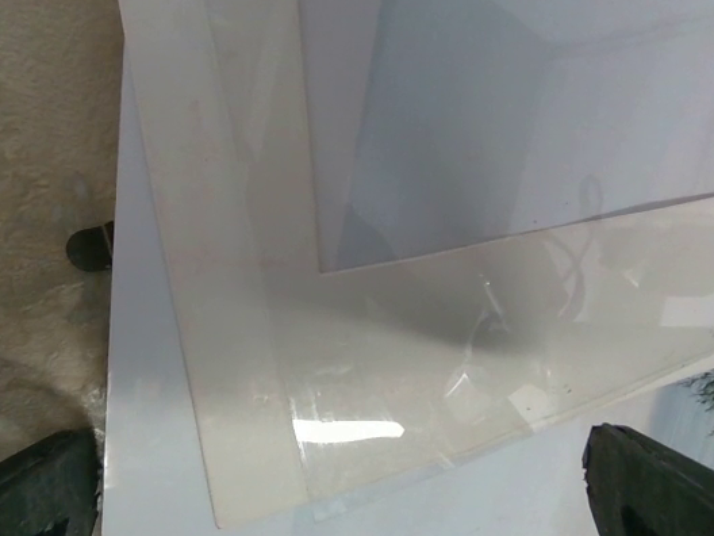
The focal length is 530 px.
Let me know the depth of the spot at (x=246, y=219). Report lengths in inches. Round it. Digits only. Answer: 3
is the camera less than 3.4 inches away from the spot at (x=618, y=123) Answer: no
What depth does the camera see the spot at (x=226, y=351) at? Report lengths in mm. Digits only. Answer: 94
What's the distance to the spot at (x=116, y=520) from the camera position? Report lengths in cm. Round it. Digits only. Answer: 10
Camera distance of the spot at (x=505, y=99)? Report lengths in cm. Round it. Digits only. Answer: 10
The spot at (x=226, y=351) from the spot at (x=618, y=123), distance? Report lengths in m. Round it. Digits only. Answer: 0.09
